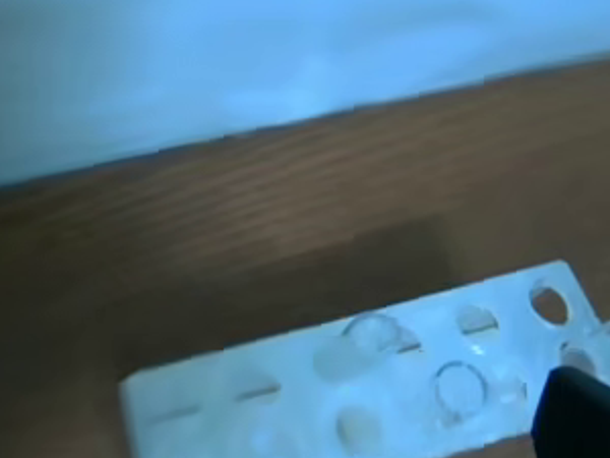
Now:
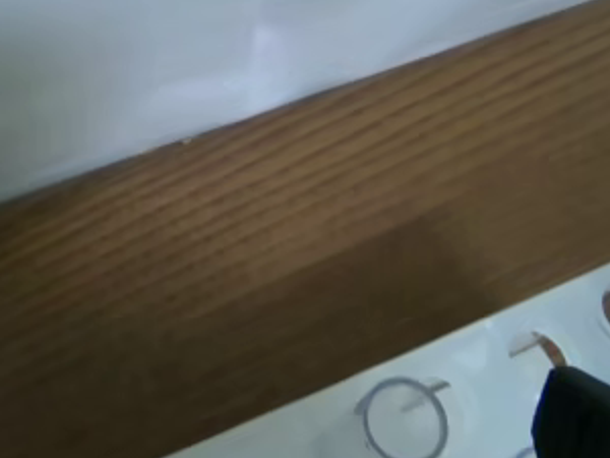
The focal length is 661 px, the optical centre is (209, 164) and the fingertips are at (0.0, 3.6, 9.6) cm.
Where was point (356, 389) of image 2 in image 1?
[345, 321]
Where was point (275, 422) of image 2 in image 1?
[291, 340]
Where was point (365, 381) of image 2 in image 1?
[352, 318]
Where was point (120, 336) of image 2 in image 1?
[176, 279]
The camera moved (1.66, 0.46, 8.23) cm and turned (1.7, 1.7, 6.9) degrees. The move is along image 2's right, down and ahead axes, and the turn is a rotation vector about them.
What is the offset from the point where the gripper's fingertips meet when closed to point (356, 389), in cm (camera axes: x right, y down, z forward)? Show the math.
Same point in image 1: (345, 321)
Lens distortion: small
Corrected for the turn = (345, 321) rotated by (-1.7, -1.7, -6.9) degrees = (345, 324)
Parallax in y = 324 - 389 = -65 px
Pixels from centre = 324 - 164 = 160 px
Depth = (focal length * move down - pixels from centre * move ahead) / parallax = (661 * 0.46 - 160 * 8.23) / (-65) = (304.06 - 1316.8) / (-65) = -1012.74 / (-65) = 15.6 cm
Right of the camera = (x - centre x) * depth / focal length = (356 - 209) * 15.6 / 661 = 3.5 cm
Down from the camera = (y - centre y) * depth / focal length = (389 - 164) * 15.6 / 661 = 5.3 cm
From the fingertips = (right, down, depth) - fingertips = (3.5, 5.3, 15.6) - (0.0, 3.6, 9.6) = (3.5, 1.7, 6.0) cm
Between the fingers? no
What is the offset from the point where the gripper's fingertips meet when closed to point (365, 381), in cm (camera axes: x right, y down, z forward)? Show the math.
Same point in image 1: (352, 318)
Lens distortion: small
Corrected for the turn = (352, 318) rotated by (-1.7, -1.7, -6.9) degrees = (351, 321)
Parallax in y = 321 - 381 = -60 px
Pixels from centre = 321 - 164 = 157 px
Depth = (focal length * move down - pixels from centre * move ahead) / parallax = (661 * 0.46 - 157 * 8.23) / (-60) = (304.06 - 1292.11) / (-60) = -988.05 / (-60) = 16.5 cm
Right of the camera = (x - centre x) * depth / focal length = (365 - 209) * 16.5 / 661 = 3.9 cm
Down from the camera = (y - centre y) * depth / focal length = (381 - 164) * 16.5 / 661 = 5.4 cm
From the fingertips = (right, down, depth) - fingertips = (3.9, 5.4, 16.5) - (0.0, 3.6, 9.6) = (3.9, 1.8, 6.9) cm
Between the fingers? no
